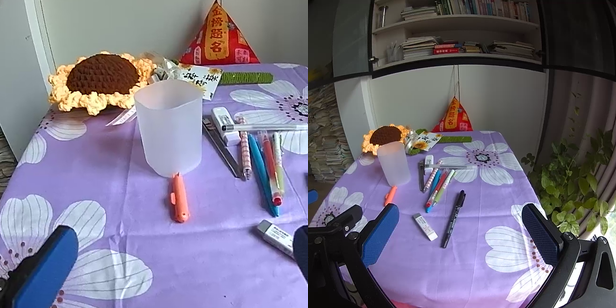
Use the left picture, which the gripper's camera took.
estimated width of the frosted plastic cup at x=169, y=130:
2.7 inches.
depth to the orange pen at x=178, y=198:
11.0 inches.
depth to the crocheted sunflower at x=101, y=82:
16.0 inches.
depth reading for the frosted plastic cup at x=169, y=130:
11.0 inches.
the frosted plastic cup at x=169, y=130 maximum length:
4.4 inches.
